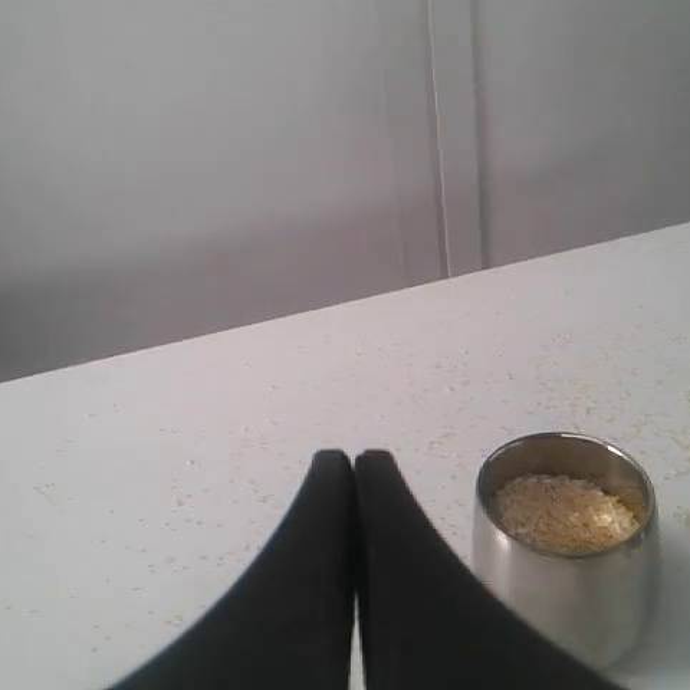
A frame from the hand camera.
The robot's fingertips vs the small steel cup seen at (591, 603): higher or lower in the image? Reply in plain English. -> In the image, the robot's fingertips appear higher than the small steel cup seen at (591, 603).
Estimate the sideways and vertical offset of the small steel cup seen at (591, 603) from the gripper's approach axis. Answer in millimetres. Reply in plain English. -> It's 88 mm to the right and 116 mm down in the gripper's frame.
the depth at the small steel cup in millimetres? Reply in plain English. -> It's 258 mm away.
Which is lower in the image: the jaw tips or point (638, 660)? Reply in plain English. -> Point (638, 660) is lower in the image.
